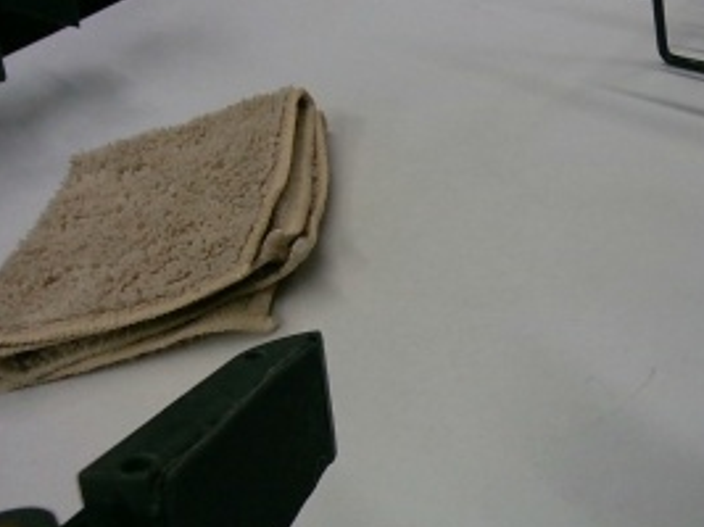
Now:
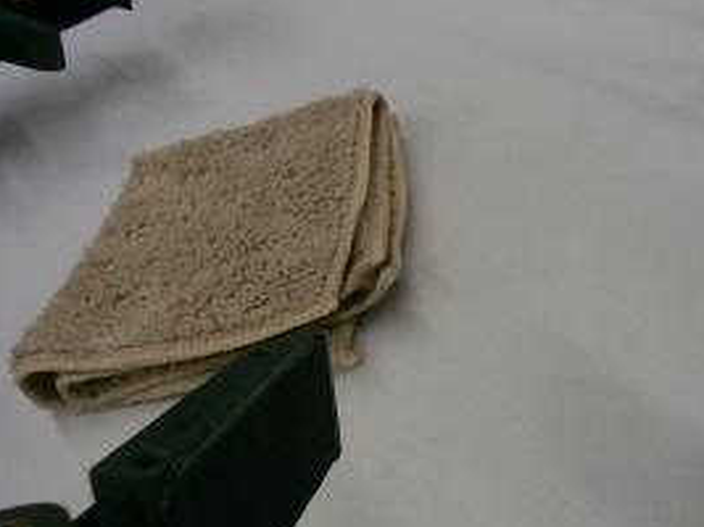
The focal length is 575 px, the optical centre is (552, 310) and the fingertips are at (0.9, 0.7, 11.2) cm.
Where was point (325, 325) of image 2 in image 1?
[246, 294]
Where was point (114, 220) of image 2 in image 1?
[50, 213]
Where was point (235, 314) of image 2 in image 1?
[159, 287]
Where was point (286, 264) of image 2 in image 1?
[209, 242]
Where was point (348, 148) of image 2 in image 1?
[272, 139]
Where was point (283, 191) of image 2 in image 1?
[212, 179]
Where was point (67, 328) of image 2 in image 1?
out of view
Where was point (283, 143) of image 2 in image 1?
[214, 138]
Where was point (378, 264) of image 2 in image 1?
[292, 236]
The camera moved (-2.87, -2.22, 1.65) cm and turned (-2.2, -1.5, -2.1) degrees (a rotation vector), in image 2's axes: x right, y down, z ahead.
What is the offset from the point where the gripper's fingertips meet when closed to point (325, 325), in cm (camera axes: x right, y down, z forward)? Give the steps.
Match in image 1: (246, 294)
Lens distortion: small
With the camera's turn undone = (246, 294) rotated by (2.2, 1.5, 2.1) degrees = (266, 261)
Parallax in y = 261 - 325 = -64 px
Pixels from centre = 261 - 310 = -49 px
Depth = (focal length × move down - pixels from centre × move ahead) / parallax = (575 × (-2.22) - (-49) × 1.65) / (-64) = (-1276.5 - (-80.85)) / (-64) = -1195.65 / (-64) = 18.7 cm
Right of the camera = (x - centre x) × depth / focal length = (325 - 552) × 18.7 / 575 = -7.4 cm
Down from the camera = (y - centre y) × depth / focal length = (325 - 310) × 18.7 / 575 = 0.5 cm
From the fingertips = (right, down, depth) - fingertips = (-7.4, 0.5, 18.7) - (0.9, 0.7, 11.2) = (-8.3, -0.2, 7.5) cm
Would the fingertips close on that exact spot? no
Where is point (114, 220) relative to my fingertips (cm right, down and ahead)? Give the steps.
Match in image 1: (50, 213)
Lens distortion: small
With the camera's turn undone = (50, 213) rotated by (2.2, 1.5, 2.1) degrees = (76, 175)
Parallax in y = 175 - 220 = -45 px
Pixels from centre = 175 - 310 = -135 px
Depth = (focal length × move down - pixels from centre × move ahead) / parallax = (575 × (-2.22) - (-135) × 1.65) / (-45) = (-1276.5 - (-222.75)) / (-45) = -1053.75 / (-45) = 23.4 cm
Right of the camera ≈ -18.0 cm
Down from the camera ≈ -3.8 cm
From the fingertips = (right, down, depth) - fingertips = (-18.0, -3.8, 23.4) - (0.9, 0.7, 11.2) = (-18.9, -4.5, 12.2) cm
Would the fingertips close on that exact spot? no
